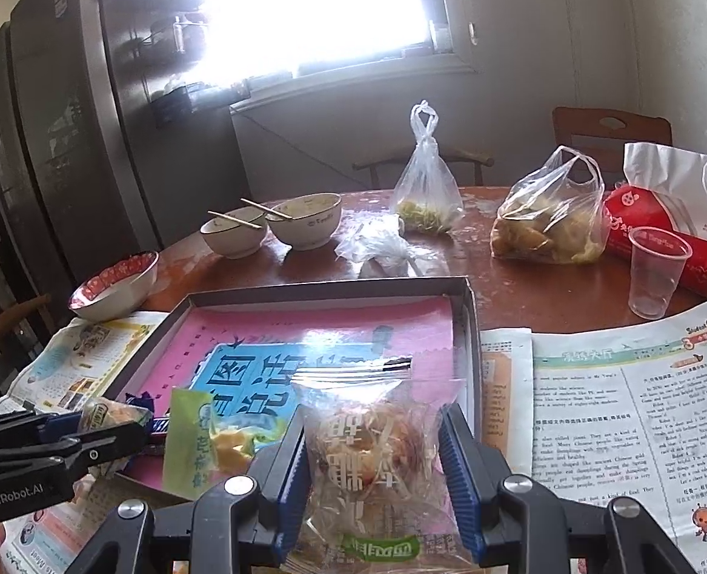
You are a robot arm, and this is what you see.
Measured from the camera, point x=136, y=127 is 85.0 centimetres away.
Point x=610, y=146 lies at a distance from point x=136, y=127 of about 139.7 centimetres.
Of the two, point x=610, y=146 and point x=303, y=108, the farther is point x=303, y=108.
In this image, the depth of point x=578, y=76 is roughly 96.0 centimetres.
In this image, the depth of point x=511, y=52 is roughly 99.0 centimetres.
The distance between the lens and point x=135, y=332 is 43.0 centimetres.
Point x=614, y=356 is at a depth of 24.4 centimetres.
